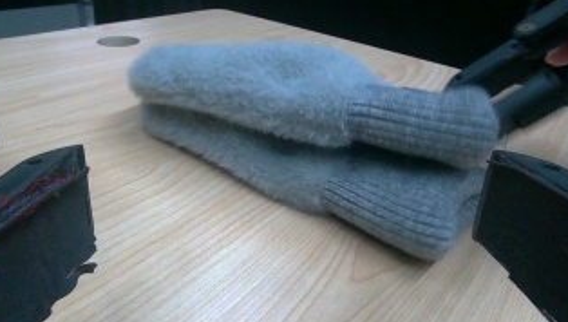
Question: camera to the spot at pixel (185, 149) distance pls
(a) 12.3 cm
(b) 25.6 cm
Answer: (b)

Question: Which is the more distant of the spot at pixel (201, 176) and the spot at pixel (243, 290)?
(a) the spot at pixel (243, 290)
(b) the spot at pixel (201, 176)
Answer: (b)

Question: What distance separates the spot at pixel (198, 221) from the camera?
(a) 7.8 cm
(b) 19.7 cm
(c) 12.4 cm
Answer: (b)

